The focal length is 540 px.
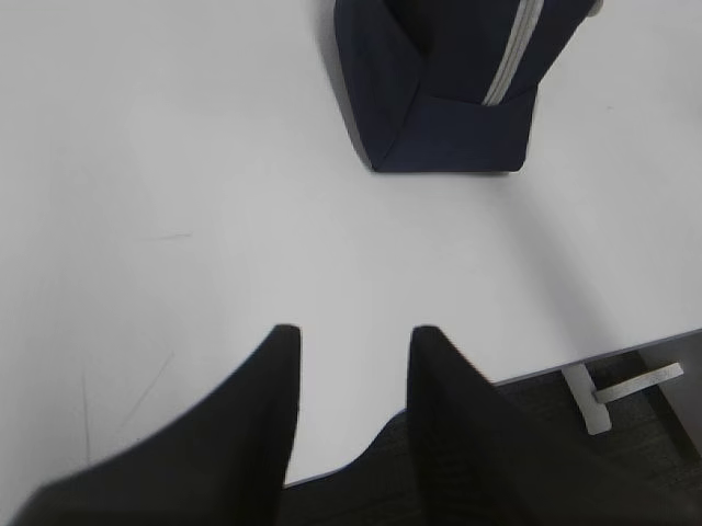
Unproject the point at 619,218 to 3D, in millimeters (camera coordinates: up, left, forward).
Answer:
(24, -240, 487)

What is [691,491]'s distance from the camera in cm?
116.0

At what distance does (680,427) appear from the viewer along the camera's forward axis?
1.24m

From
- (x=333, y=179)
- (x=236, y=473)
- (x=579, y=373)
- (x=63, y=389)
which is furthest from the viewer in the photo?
(x=579, y=373)

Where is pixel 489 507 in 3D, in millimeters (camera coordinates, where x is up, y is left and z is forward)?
(-30, -16, 63)

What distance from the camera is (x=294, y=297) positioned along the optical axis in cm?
38.6

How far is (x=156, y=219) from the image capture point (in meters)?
0.40

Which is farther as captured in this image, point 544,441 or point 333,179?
point 333,179

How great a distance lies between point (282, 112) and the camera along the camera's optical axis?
484 mm

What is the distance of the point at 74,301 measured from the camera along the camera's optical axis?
35.5 centimetres

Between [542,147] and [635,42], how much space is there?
0.831ft

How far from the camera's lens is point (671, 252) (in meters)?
0.48

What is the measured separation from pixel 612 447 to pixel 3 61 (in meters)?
1.27

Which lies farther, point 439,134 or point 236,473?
point 439,134

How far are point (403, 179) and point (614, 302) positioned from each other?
7.79 inches

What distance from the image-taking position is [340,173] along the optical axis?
45.7 centimetres

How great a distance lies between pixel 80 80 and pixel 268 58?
16.5 centimetres
